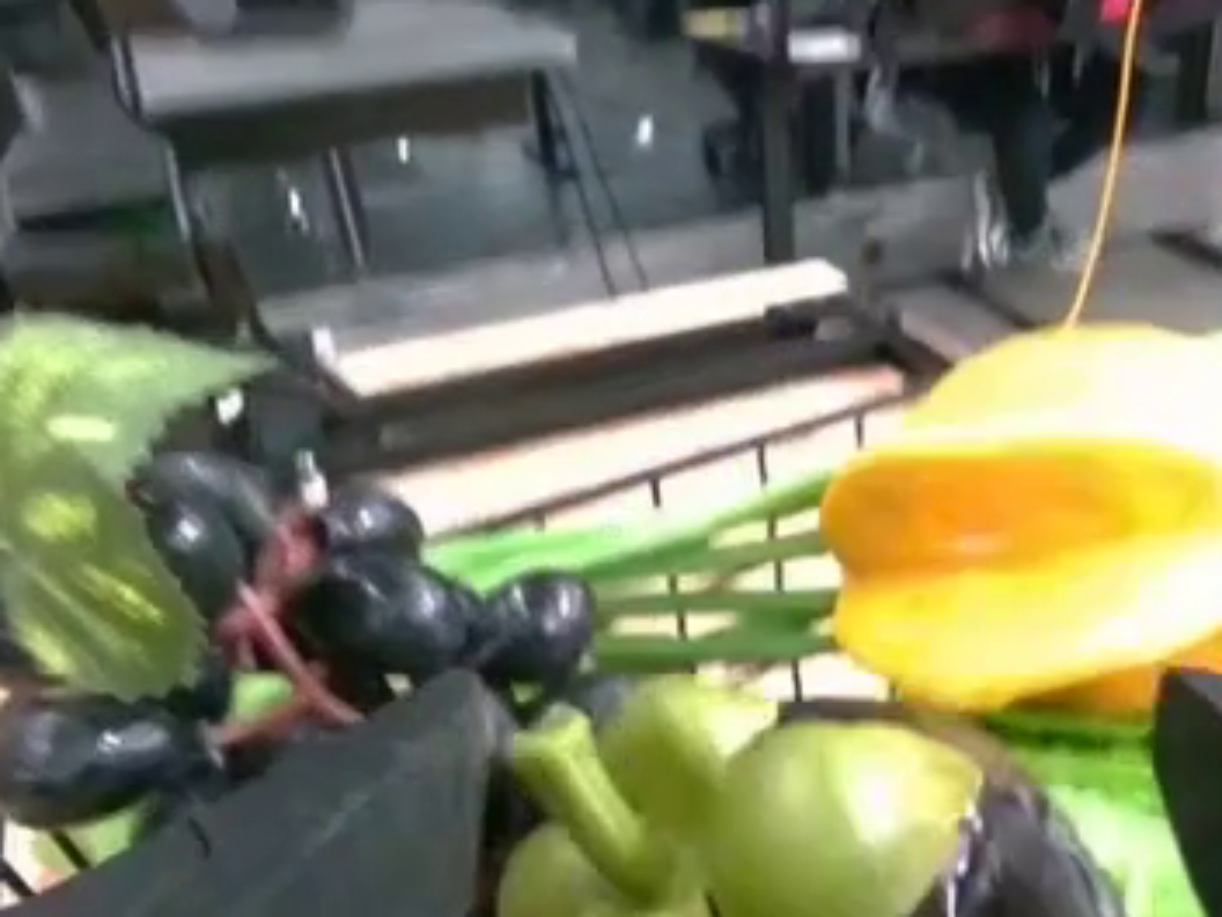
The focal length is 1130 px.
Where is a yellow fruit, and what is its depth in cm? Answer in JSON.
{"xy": [1067, 522], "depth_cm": 18.0}
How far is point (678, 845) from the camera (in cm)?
11.7
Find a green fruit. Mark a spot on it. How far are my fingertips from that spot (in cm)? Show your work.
Where the fingertips would meet: pixel (839, 710), depth ~ 10.9 cm
Green fruit: pixel (834, 831), depth ~ 11.1 cm
Ahead = object depth - fingertip depth = 11.1 - 10.9 = 0.2 cm
Right of the fingertips ~ 0.0 cm
Down from the fingertips ~ 1.3 cm
Straight-line distance = sqrt(ahead**2 + right**2 + down**2) = sqrt(0.2**2 + 0.0**2 + 1.3**2) = 1.3 cm
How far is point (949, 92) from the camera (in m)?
2.484
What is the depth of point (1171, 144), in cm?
356.1
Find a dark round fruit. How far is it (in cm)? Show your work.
Location: (88, 752)
Edges: (102, 699), (102, 814)
Span in pixels = 814 - 699 = 115 px
True span ~ 1.4 cm
Depth = focal length * true span / span in pixels = 1130 * 1.4 / 115 = 13.8 cm
